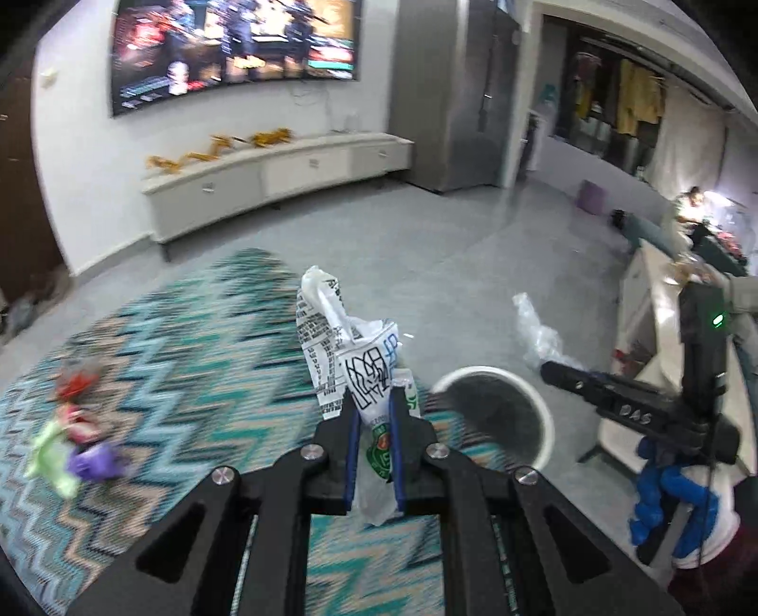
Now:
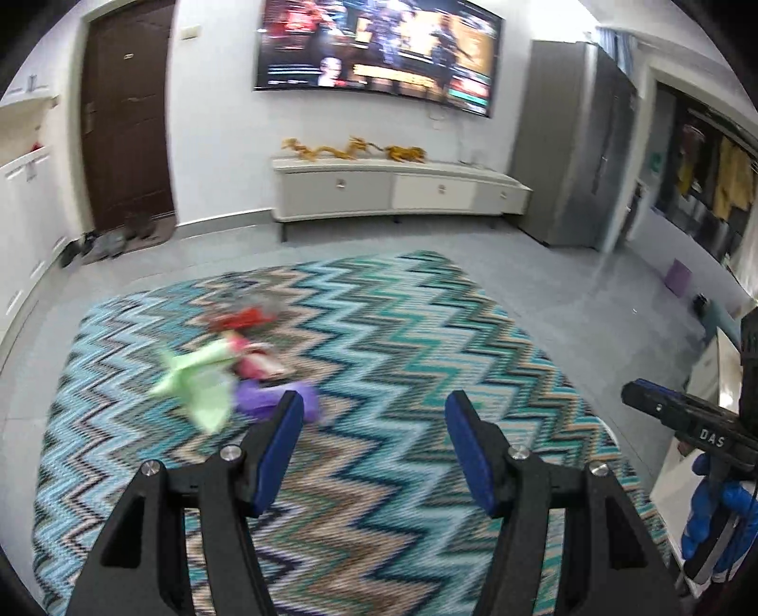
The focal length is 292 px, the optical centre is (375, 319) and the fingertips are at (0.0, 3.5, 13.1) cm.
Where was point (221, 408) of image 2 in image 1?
[68, 476]
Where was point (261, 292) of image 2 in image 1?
[92, 350]
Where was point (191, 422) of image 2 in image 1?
[57, 492]
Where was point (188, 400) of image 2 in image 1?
[49, 474]
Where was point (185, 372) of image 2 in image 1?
[41, 451]
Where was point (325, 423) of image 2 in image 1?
[132, 475]
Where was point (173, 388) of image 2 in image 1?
[38, 468]
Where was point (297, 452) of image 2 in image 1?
[120, 504]
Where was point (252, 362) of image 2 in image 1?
[76, 430]
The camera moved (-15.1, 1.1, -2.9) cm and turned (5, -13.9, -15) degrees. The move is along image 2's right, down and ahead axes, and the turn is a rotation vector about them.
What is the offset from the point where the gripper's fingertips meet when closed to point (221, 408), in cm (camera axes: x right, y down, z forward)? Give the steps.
In image 1: (68, 476)
Lens distortion: too large to triangulate
Depth by eye: about 21.4 cm
Right of the camera: about -12.9 cm
Down from the camera: about 7.5 cm
Offset = (right, down, depth) - fingertips = (-12.9, 7.5, 21.4) - (0.0, 3.5, 13.1) = (-12.9, 4.0, 8.3) cm
Would the fingertips close on that exact spot? no
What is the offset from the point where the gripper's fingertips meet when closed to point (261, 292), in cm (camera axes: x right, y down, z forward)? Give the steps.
In image 1: (92, 350)
Lens distortion: too large to triangulate
Depth by eye: about 34.4 cm
Right of the camera: about -14.2 cm
Down from the camera: about -3.4 cm
Offset = (right, down, depth) - fingertips = (-14.2, -3.4, 34.4) - (0.0, 3.5, 13.1) = (-14.2, -6.9, 21.3) cm
Would the fingertips close on that exact spot? no
